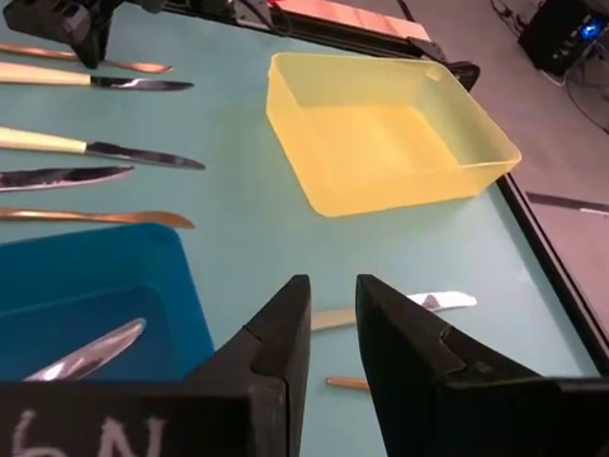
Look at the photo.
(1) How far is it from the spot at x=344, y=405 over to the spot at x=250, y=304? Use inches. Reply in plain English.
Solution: Roughly 4.1 inches.
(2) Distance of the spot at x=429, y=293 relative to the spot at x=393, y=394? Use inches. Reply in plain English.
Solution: roughly 13.0 inches
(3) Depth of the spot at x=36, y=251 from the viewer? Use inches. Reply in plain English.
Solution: The spot at x=36, y=251 sits about 9.6 inches away.
